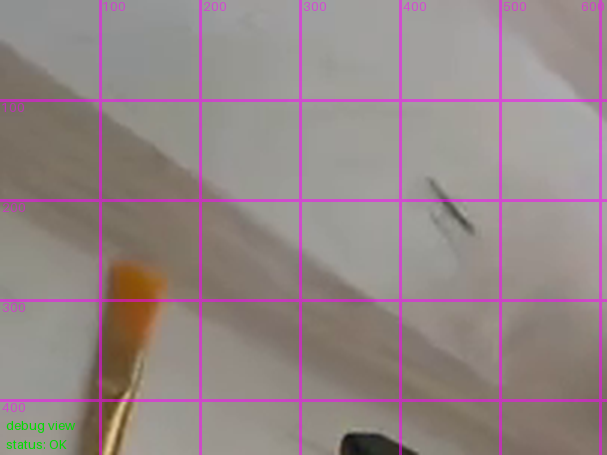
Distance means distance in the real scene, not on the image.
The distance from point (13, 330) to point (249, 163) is 4.2 centimeters.
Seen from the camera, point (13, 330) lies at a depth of 13.7 centimeters.
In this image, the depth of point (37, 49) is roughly 12.7 centimeters.
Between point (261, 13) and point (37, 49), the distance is 3.2 centimeters.
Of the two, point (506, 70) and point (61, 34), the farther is point (506, 70).
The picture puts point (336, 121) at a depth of 14.9 centimeters.
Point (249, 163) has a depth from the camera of 14.5 centimeters.
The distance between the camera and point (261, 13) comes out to 13.9 centimeters.
